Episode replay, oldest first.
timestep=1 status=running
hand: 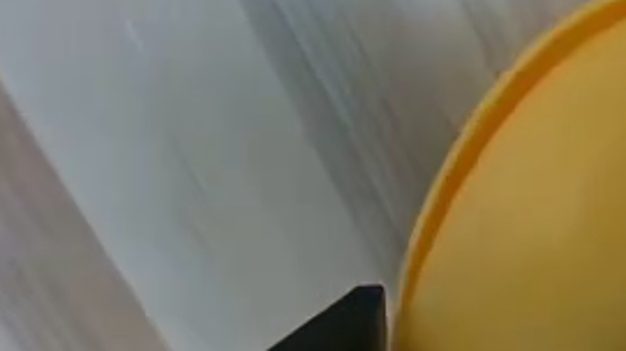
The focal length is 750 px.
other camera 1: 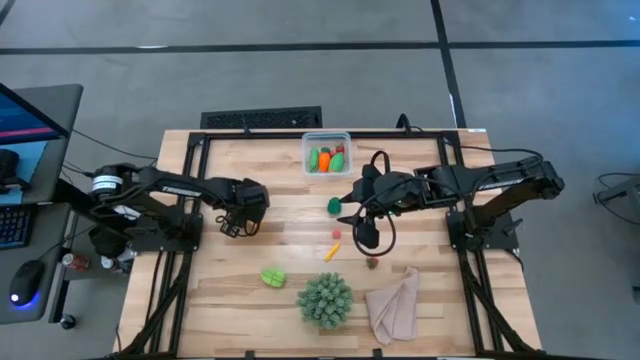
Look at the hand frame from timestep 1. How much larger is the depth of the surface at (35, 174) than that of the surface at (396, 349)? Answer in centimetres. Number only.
3.9
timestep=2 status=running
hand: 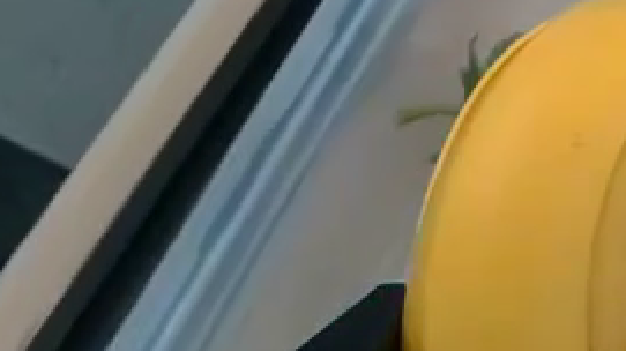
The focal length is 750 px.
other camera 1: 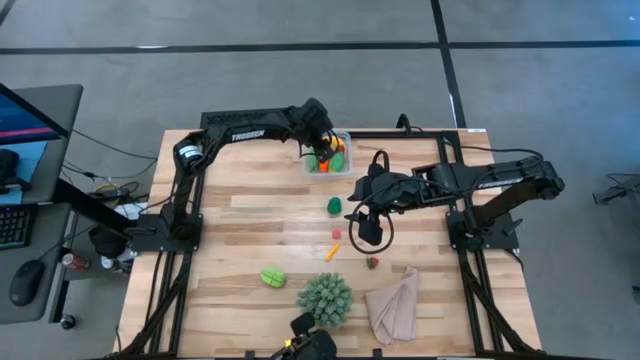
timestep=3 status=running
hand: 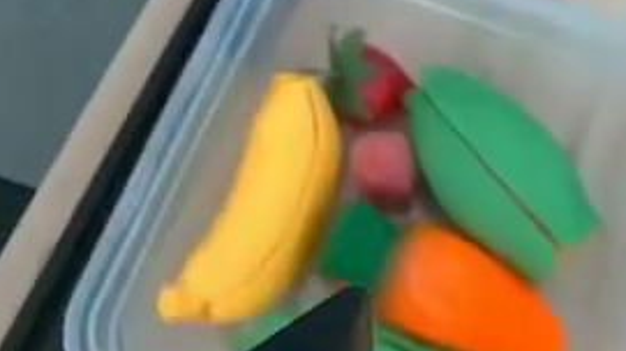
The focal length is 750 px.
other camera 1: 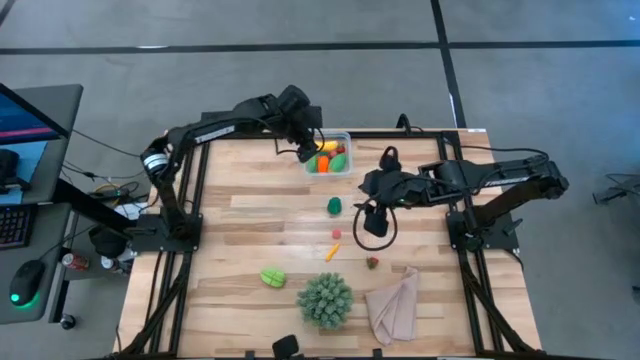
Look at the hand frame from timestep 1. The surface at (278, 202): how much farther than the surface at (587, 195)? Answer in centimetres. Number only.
4.2
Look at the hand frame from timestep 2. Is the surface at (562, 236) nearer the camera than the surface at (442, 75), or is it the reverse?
surface at (562, 236)
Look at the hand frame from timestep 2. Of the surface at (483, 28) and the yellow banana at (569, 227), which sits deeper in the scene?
surface at (483, 28)
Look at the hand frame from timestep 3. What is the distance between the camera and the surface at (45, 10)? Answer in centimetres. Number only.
130.7
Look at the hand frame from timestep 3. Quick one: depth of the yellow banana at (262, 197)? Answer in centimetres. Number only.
26.8
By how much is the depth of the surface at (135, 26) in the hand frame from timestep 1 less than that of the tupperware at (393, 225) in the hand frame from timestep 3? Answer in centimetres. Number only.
14.8
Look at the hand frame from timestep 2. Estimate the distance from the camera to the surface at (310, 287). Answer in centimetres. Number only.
19.4
